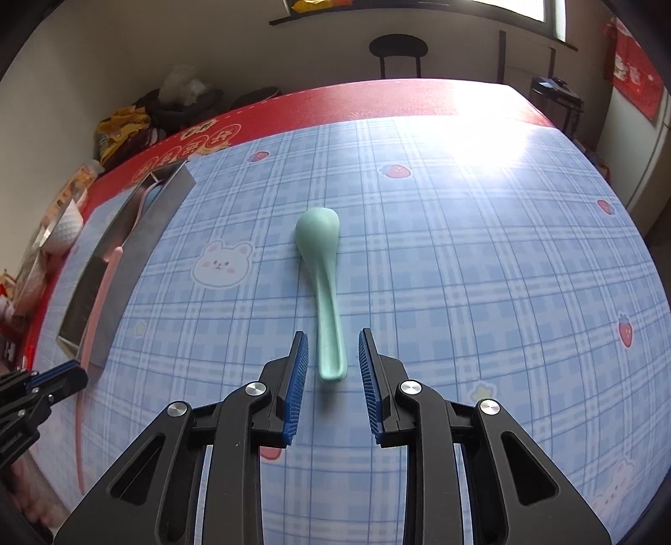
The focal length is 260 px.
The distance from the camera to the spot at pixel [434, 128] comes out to 27.3 cm.
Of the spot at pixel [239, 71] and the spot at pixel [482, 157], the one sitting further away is the spot at pixel [239, 71].
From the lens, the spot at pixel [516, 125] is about 26.0 cm away.
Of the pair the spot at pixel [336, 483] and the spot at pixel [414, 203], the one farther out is the spot at pixel [414, 203].
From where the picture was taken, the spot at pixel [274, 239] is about 21.9 cm away.
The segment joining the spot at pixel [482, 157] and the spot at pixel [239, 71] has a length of 120.6 cm.
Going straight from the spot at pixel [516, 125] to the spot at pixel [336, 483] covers 46.3 cm.
